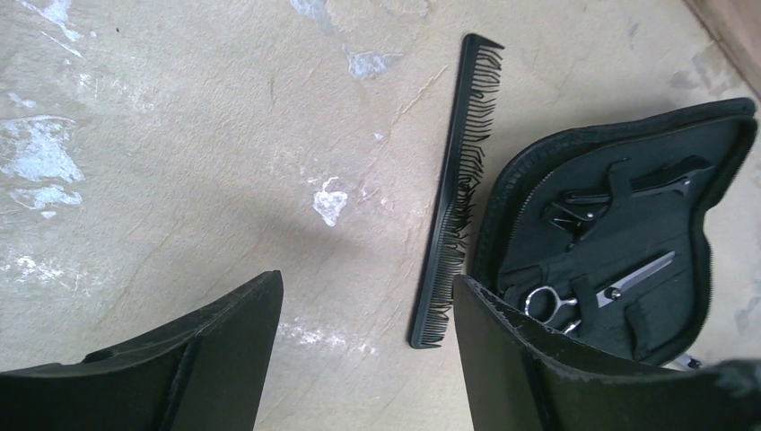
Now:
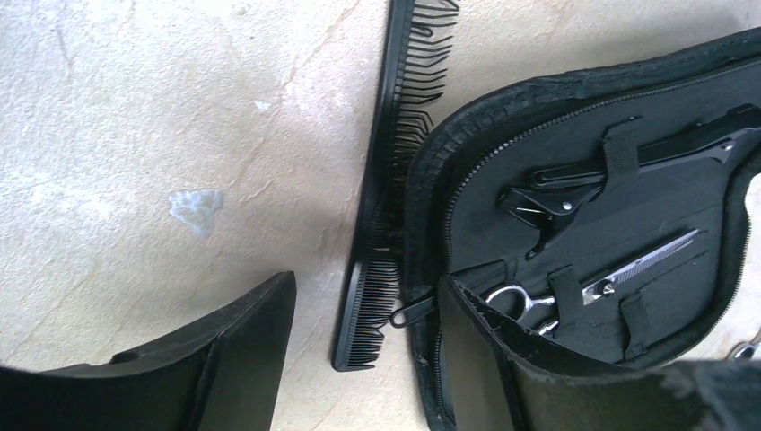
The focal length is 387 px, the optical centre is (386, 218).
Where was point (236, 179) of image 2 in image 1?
[357, 185]
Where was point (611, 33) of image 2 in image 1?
[593, 104]
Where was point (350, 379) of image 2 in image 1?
[418, 360]
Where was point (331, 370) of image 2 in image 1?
[406, 348]
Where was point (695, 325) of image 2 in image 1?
[685, 333]
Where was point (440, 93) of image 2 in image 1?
[488, 135]
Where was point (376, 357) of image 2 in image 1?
[442, 338]
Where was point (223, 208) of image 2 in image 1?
[346, 206]
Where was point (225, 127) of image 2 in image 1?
[355, 149]
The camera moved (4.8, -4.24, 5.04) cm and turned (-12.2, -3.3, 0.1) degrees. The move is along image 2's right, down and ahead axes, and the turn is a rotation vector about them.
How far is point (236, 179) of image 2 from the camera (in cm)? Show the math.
Same point in image 1: (357, 185)
Lens distortion: small
Corrected for the turn = (357, 185) rotated by (12.2, 3.3, -0.1) degrees = (379, 99)
Shift in x = 379 - 236 = 143 px
Pixels from centre = 379 - 386 = -7 px
Depth = (focal length × move right - pixels from centre × move ahead) / shift = (387 × 4.8 - (-7) × 5.04) / 143 = (1857.6 - (-35.28)) / 143 = 1892.88 / 143 = 13.2 cm
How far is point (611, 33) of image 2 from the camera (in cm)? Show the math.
Same point in image 1: (593, 104)
Lens distortion: small
Corrected for the turn = (593, 104) rotated by (12.2, 3.3, -0.1) degrees = (644, 0)
Shift in x = 644 - 611 = 33 px
Pixels from centre = 644 - 386 = 258 px
Depth = (focal length × move right - pixels from centre × move ahead) / shift = (387 × 4.8 - 258 × 5.04) / 33 = (1857.6 - 1300.32) / 33 = 557.28 / 33 = 16.9 cm
